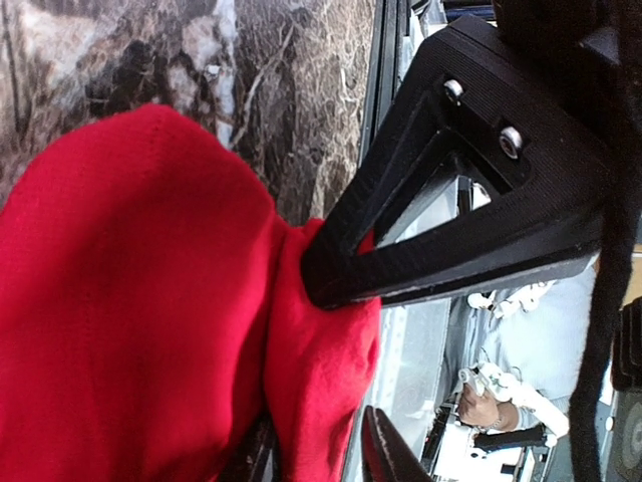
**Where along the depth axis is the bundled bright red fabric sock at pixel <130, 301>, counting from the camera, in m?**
Depth: 0.053 m.

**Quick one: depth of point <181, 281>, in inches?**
I'd estimate 2.4 in.

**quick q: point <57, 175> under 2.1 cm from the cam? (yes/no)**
no

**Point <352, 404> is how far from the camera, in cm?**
8.1 cm from the camera.

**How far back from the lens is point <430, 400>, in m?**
Its depth is about 0.483 m.

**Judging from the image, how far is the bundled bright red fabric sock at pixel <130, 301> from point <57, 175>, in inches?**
Estimated: 1.0 in.

